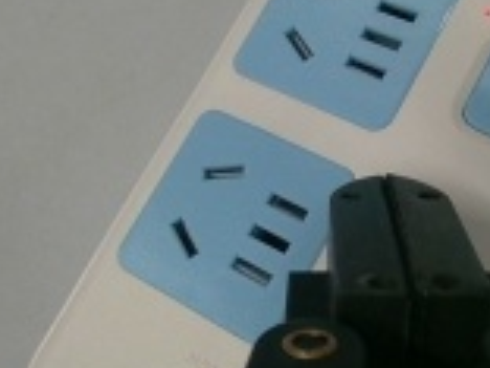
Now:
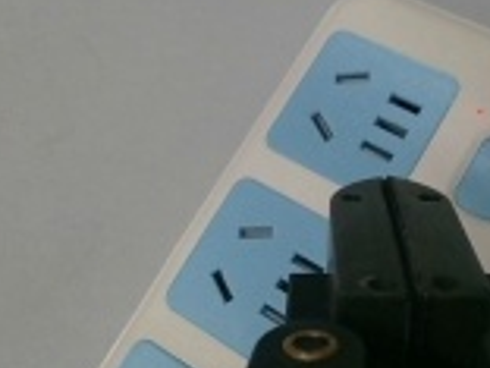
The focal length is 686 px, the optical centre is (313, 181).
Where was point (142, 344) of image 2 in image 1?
[207, 116]
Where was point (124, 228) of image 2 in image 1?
[167, 48]
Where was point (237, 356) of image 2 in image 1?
[319, 114]
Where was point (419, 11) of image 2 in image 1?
out of view
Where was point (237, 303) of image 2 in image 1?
[315, 60]
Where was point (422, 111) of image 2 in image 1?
out of view
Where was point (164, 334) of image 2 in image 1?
[232, 103]
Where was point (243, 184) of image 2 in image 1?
out of view
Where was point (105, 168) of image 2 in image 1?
out of view
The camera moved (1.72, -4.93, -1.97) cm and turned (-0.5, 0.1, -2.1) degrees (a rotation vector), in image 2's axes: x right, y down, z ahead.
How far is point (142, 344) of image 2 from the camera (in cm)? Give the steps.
Same point in image 1: (207, 116)
Lens distortion: small
Corrected for the turn = (207, 116) rotated by (0.5, -0.1, 2.1) degrees = (208, 106)
Shift in y = 106 - 344 = -238 px
Pixels from centre = 106 - 181 = -75 px
Depth = (focal length * move down - pixels from centre * move ahead) / shift = (686 * (-4.93) - (-75) * (-1.97)) / (-238) = (-3381.98 - 147.75) / (-238) = -3529.73 / (-238) = 14.8 cm
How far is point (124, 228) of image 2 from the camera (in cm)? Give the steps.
Same point in image 1: (167, 48)
Lens distortion: small
Corrected for the turn = (167, 48) rotated by (0.5, -0.1, 2.1) degrees = (171, 36)
Shift in y = 36 - 228 = -192 px
Pixels from centre = 36 - 181 = -145 px
Depth = (focal length * move down - pixels from centre * move ahead) / shift = (686 * (-4.93) - (-145) * (-1.97)) / (-192) = (-3381.98 - 285.65) / (-192) = -3667.63 / (-192) = 19.1 cm
